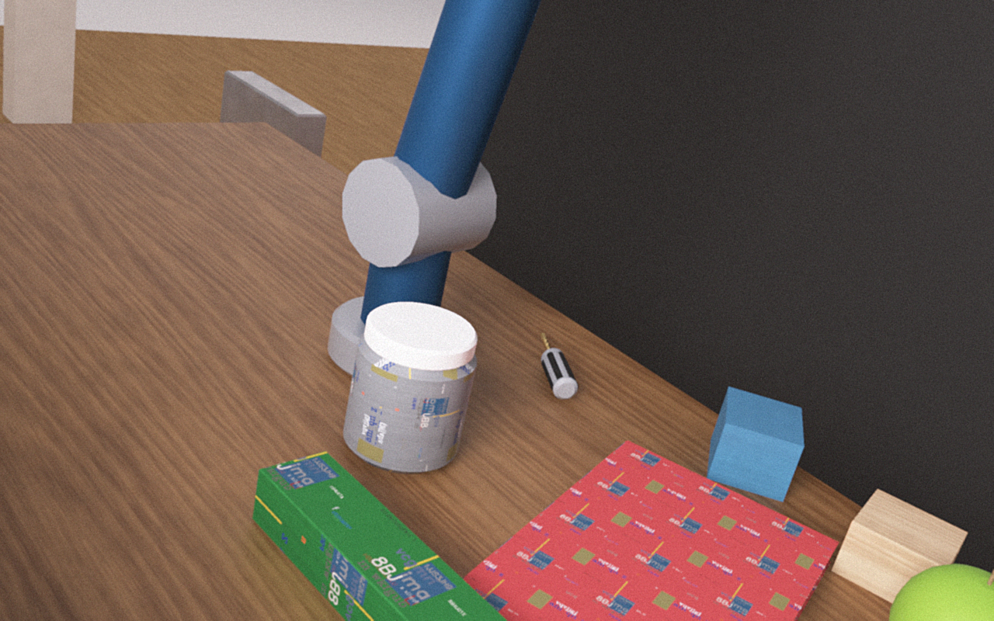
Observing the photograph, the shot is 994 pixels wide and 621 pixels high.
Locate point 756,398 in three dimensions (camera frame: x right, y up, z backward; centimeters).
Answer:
(20.7, -7.0, -82.8)

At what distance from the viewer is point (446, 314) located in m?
0.736

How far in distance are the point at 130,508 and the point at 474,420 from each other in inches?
10.79

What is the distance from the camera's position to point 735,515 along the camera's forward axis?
0.724 m

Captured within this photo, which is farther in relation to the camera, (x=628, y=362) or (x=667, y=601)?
(x=628, y=362)

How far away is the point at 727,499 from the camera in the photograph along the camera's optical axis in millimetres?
742

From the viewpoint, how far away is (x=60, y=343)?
2.570ft

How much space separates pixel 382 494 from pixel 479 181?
0.858 feet

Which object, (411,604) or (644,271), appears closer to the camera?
(411,604)

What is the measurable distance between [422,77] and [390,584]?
372 millimetres

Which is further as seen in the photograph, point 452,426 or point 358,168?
point 358,168

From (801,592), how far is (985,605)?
111 mm

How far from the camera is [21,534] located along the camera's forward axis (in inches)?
23.10

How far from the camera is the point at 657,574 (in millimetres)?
645

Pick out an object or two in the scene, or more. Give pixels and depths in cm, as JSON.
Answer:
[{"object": "screwdriver", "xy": [557, 372], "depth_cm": 86.5}]

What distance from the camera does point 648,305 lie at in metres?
1.360

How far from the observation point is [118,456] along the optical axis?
2.203 ft

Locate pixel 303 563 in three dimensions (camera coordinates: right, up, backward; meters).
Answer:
(-0.112, -0.147, -0.602)
